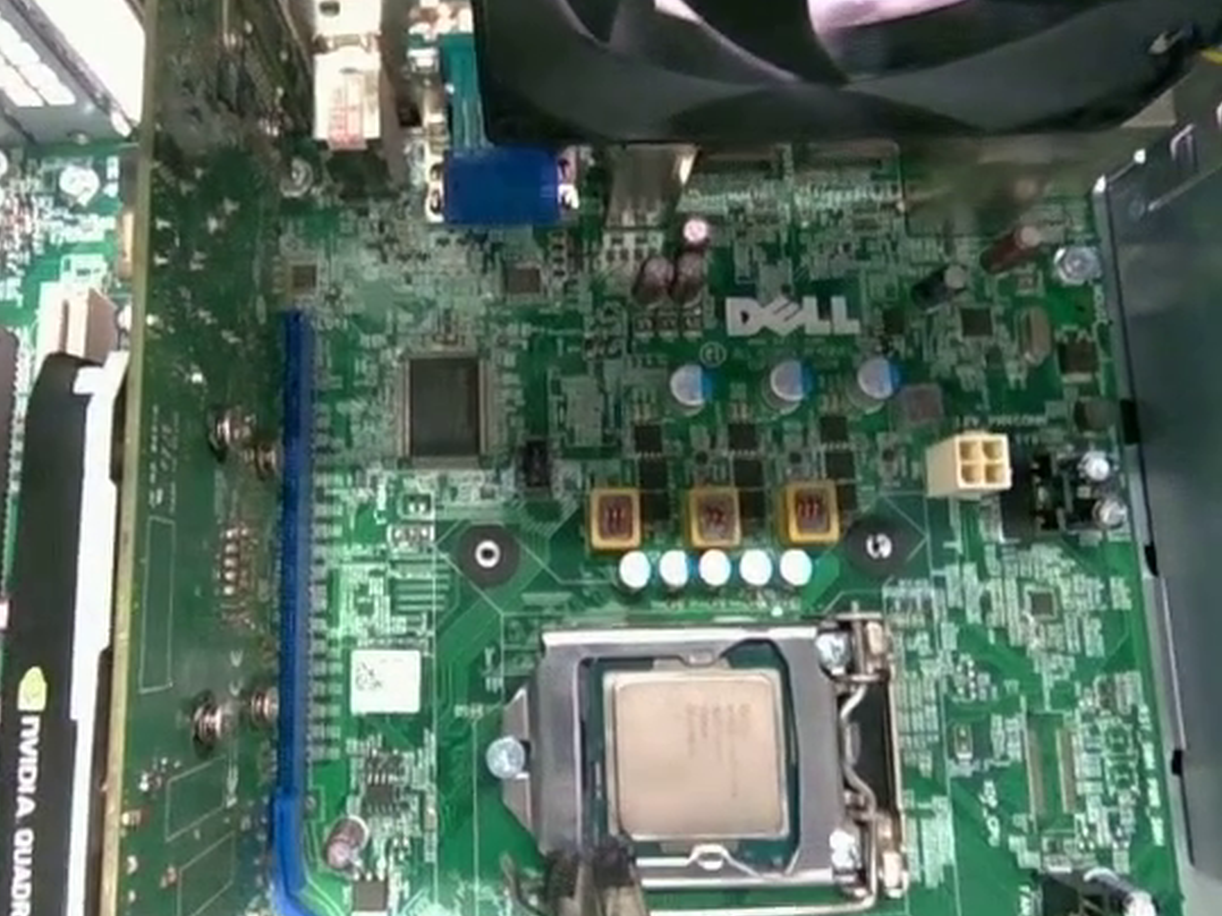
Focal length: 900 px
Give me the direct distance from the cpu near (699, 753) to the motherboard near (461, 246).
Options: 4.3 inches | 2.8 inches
4.3 inches
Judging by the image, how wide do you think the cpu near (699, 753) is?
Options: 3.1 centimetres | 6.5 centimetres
3.1 centimetres
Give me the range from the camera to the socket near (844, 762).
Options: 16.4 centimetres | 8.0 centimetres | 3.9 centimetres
16.4 centimetres
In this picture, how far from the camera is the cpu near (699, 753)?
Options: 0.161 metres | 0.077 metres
0.161 metres
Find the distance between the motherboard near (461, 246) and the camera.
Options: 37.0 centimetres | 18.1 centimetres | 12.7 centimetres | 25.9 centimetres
18.1 centimetres
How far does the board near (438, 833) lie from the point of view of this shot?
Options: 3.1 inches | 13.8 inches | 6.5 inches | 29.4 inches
6.5 inches
